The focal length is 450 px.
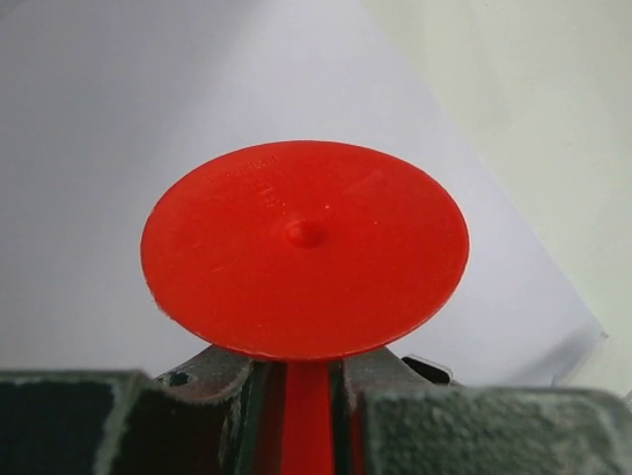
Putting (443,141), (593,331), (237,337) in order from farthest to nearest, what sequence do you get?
(593,331) → (443,141) → (237,337)

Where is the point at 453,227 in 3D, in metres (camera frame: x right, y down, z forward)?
(0.031, -0.002, 0.102)

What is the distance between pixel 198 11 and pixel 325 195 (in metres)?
0.669

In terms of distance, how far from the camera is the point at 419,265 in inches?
3.71

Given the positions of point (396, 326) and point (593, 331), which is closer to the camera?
point (396, 326)

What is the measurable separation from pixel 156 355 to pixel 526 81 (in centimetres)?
75.4

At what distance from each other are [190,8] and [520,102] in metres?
0.564

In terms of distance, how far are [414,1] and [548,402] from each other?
0.849 meters

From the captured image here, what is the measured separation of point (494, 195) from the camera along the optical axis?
2.473 ft

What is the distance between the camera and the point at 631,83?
2.667ft

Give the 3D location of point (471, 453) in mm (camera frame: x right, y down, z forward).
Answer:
(11, 15, 31)

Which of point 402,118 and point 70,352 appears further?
point 402,118

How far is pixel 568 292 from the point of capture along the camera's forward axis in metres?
0.782

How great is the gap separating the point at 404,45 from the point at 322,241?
740mm

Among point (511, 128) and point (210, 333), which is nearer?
point (210, 333)

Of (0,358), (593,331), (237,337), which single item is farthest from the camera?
(593,331)

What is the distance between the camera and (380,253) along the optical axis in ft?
0.320

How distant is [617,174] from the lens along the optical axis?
2.649ft

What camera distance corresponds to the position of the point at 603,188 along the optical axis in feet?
2.638

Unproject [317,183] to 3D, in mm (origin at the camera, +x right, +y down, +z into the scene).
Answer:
(1, -14, 117)

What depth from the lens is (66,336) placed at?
2.029 ft

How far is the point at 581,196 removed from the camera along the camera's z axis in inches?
31.43

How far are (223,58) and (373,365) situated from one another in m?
0.671
